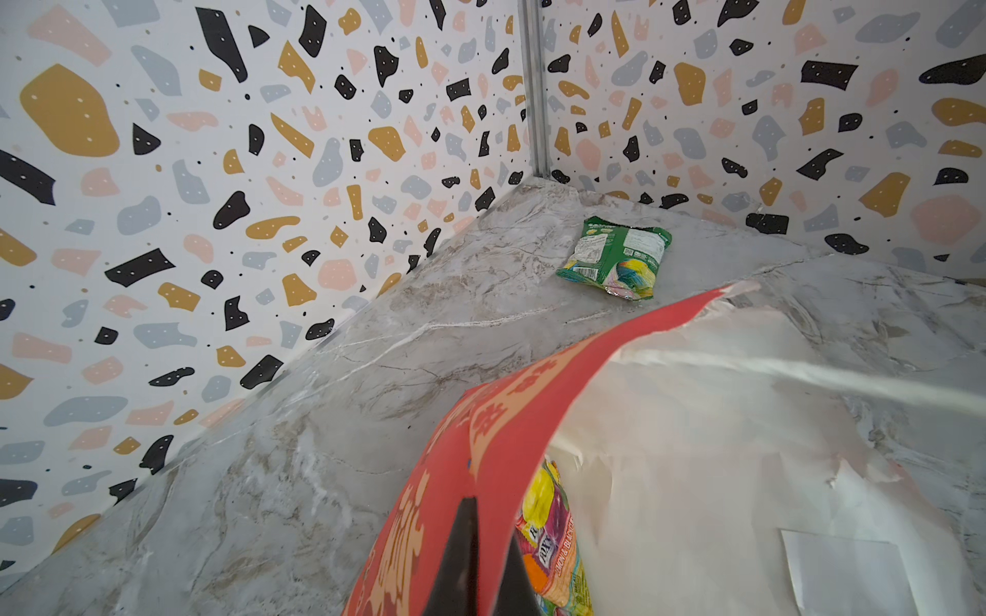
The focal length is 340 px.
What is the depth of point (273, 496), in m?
0.38
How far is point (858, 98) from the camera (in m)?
0.41
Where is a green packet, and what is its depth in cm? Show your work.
Pixel: (614, 262)
Endpoints: (578, 241), (658, 268)
Size in the image = sqrt((658 - 578)^2 + (268 - 241)^2) = 84 px
True size ≈ 11.9 cm
Depth = focal length * true size / size in the image = 340 * 11.9 / 84 = 48.2 cm
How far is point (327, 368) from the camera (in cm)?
49.0
